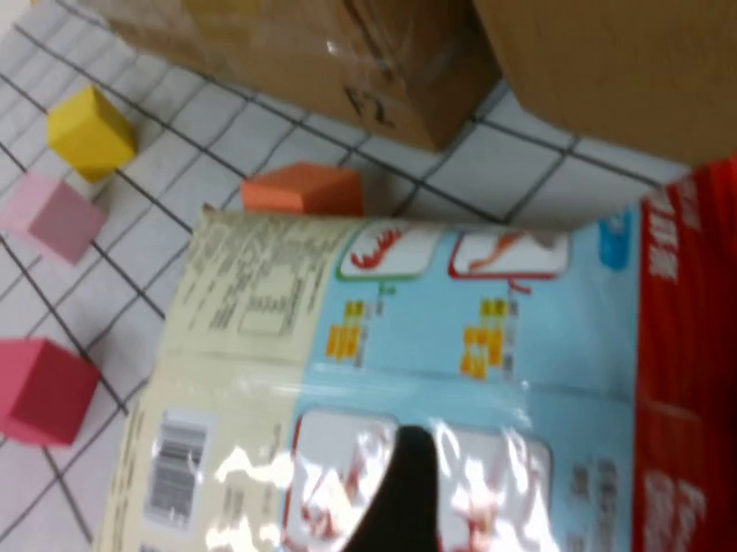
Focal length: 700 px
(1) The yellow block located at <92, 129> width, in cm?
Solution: 5
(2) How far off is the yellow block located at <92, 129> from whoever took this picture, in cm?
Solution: 38
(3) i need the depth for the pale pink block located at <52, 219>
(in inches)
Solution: 14
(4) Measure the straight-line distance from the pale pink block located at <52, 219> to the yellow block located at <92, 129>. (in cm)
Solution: 6
